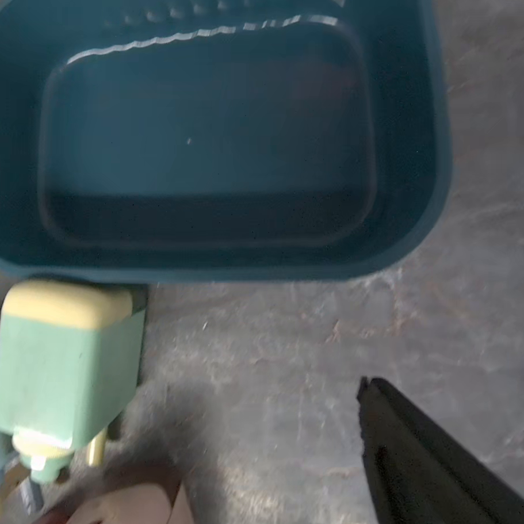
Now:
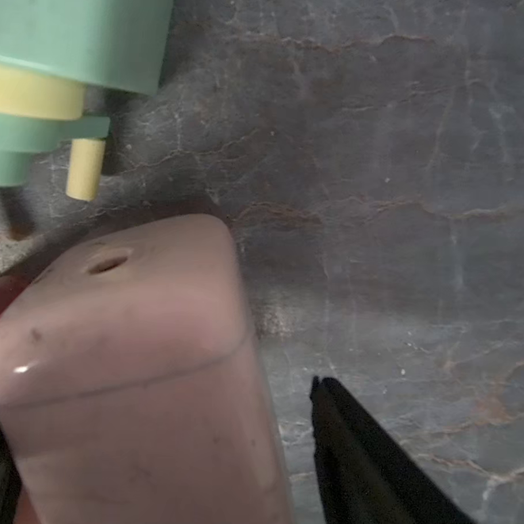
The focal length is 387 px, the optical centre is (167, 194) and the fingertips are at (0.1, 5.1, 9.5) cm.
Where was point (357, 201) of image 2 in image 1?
[259, 459]
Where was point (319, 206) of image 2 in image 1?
[237, 463]
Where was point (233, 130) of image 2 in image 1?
[181, 414]
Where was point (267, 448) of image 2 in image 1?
out of view
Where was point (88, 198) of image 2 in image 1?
[97, 465]
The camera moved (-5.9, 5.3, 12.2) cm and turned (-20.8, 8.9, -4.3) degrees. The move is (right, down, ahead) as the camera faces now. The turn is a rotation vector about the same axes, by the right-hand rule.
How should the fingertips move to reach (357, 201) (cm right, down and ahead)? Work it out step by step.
Match in image 1: (259, 459)
Lens distortion: small
Without the rotation = (259, 459) rotated by (20.8, -8.9, 4.3) degrees = (176, 288)
Shift in x = 176 − 357 = -181 px
Pixels from centre = 176 − 167 = 9 px
Depth = (focal length × move right − pixels from centre × move ahead) / shift = (387 × (-5.9) − 9 × 12.2) / (-181) = (-2283.3 − 109.8) / (-181) = -2393.1 / (-181) = 13.2 cm
Right of the camera = (x − centre x) × depth / focal length = (357 − 167) × 13.2 / 387 = 6.5 cm
Down from the camera = (y − centre y) × depth / focal length = (201 − 194) × 13.2 / 387 = 0.2 cm
Offset = (right, down, depth) − fingertips = (6.5, 0.2, 13.2) − (0.1, 5.1, 9.5) = (6.4, -4.9, 3.7) cm
Between the fingers? no
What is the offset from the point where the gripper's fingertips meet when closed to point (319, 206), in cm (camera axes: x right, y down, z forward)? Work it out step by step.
Match in image 1: (237, 463)
Lens distortion: small
Without the rotation = (237, 463) rotated by (20.8, -8.9, 4.3) degrees = (157, 290)
Shift in x = 157 − 319 = -162 px
Pixels from centre = 157 − 167 = -10 px
Depth = (focal length × move right − pixels from centre × move ahead) / shift = (387 × (-5.9) − (-10) × 12.2) / (-162) = (-2283.3 − (-122)) / (-162) = -2161.3 / (-162) = 13.3 cm
Right of the camera = (x − centre x) × depth / focal length = (319 − 167) × 13.3 / 387 = 5.2 cm
Down from the camera = (y − centre y) × depth / focal length = (206 − 194) × 13.3 / 387 = 0.4 cm
Offset = (right, down, depth) − fingertips = (5.2, 0.4, 13.3) − (0.1, 5.1, 9.5) = (5.1, -4.7, 3.8) cm
Between the fingers? no
